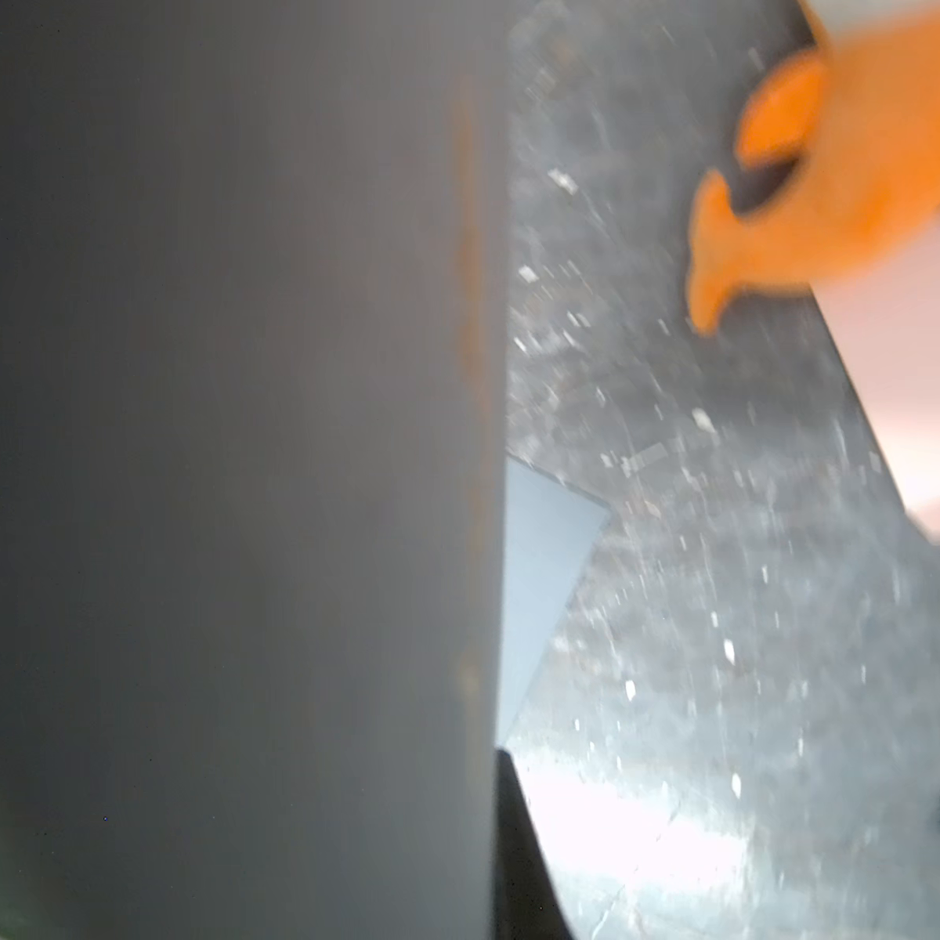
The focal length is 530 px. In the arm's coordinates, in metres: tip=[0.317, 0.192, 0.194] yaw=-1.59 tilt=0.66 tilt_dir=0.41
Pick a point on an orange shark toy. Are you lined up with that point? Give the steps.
Orange shark toy: pixel (900, 109)
Spot straight below the gripper: (603, 626)
Offset right in the picture: about 0.120 m
Offset up in the picture: about 0.190 m
Picture right, in the arm's axes = (cos(yaw), sin(yaw)) = (cos(-1.59), sin(-1.59)) = (-0.019, -1.000)
Picture up, in the arm's axes = (-sin(yaw), cos(yaw)) = (1.000, -0.019)
Move = offset right * picture right + offset up * picture up = 0.120 * (-0.019, -1.000) + 0.190 * (1.000, -0.019) = (0.188, -0.124) m
Goal = tip + move = (0.317, 0.192) + (0.188, -0.124) = (0.505, 0.068) m
Length of the move = sqrt(0.188^2 + (-0.124)^2) = 0.225 m
Lined up (within 0.02 m)? 0.225 >= 0.02, so no
